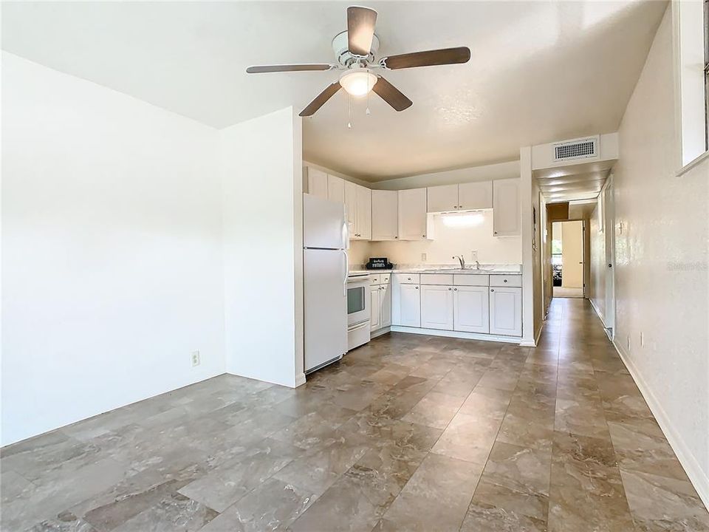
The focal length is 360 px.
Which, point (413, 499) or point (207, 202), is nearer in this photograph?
point (413, 499)

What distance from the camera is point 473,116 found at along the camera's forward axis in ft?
10.8

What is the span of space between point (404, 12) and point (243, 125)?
78.6 inches

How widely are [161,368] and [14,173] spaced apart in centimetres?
170

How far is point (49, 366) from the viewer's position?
237 centimetres

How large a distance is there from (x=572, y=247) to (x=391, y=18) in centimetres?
1170

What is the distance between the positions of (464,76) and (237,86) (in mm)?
1659

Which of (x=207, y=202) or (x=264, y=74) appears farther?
(x=207, y=202)

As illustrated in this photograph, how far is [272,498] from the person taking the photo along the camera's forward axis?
164 cm

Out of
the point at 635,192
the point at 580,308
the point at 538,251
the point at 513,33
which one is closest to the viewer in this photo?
the point at 513,33

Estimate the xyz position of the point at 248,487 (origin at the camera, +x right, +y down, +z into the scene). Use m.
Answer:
(-0.51, 1.06, 1.73)

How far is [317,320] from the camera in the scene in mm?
3443

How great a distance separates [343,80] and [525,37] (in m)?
1.10

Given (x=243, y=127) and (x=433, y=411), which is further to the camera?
(x=243, y=127)

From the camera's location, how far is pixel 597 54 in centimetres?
233

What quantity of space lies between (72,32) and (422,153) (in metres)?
3.43

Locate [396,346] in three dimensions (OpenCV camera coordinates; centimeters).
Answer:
(52, 99, 444)

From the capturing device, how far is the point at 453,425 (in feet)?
7.66

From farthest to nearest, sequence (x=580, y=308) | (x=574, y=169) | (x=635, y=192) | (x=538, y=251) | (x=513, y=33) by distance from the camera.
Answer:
(x=580, y=308)
(x=538, y=251)
(x=574, y=169)
(x=635, y=192)
(x=513, y=33)

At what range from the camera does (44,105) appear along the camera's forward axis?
237 centimetres

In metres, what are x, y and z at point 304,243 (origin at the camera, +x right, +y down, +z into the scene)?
(-0.45, -0.20, 3.25)

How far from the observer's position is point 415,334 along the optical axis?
5141 mm

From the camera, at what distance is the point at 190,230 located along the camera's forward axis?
3271mm
